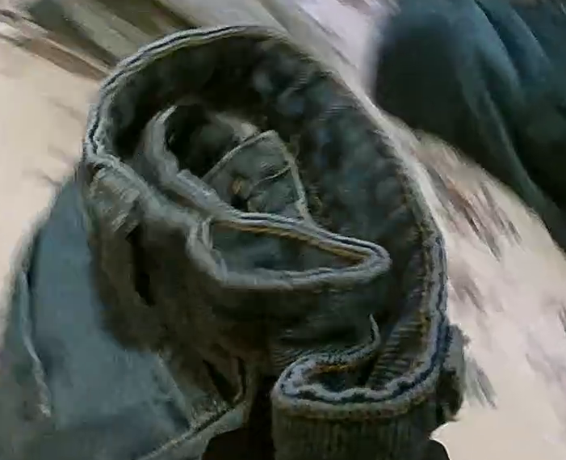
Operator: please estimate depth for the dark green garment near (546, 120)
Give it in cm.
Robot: 70.5
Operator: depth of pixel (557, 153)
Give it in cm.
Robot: 71.3
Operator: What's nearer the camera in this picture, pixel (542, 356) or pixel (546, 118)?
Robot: pixel (542, 356)
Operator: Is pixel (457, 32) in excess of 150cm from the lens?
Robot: no
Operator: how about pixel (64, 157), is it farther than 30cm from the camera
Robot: yes
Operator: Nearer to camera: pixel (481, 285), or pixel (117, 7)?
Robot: pixel (117, 7)
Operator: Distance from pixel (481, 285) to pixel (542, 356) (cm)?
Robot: 11.3
